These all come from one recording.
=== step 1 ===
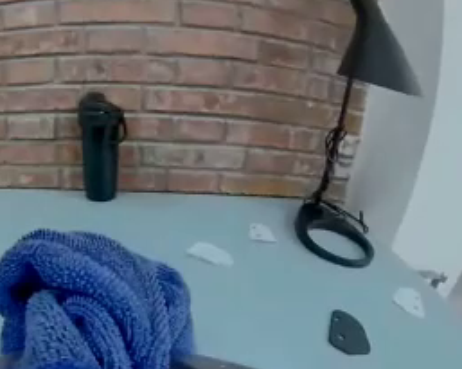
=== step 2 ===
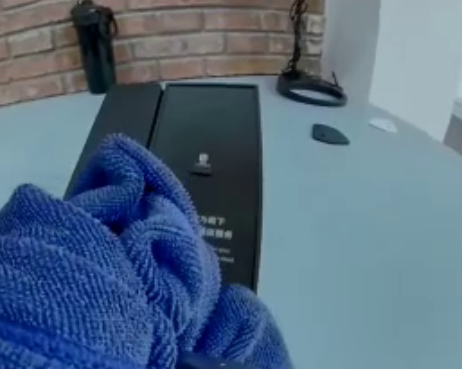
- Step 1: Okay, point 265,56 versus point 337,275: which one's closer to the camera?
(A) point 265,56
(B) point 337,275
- (B) point 337,275
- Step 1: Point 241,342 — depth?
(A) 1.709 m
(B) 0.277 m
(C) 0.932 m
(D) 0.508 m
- (B) 0.277 m
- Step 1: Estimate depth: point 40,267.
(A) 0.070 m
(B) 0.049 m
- (A) 0.070 m
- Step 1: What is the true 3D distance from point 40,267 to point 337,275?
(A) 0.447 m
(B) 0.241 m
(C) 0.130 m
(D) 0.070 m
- (A) 0.447 m
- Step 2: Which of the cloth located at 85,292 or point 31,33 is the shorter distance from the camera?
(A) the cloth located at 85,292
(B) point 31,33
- (A) the cloth located at 85,292
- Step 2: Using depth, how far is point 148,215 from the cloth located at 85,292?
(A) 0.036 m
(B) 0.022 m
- (A) 0.036 m
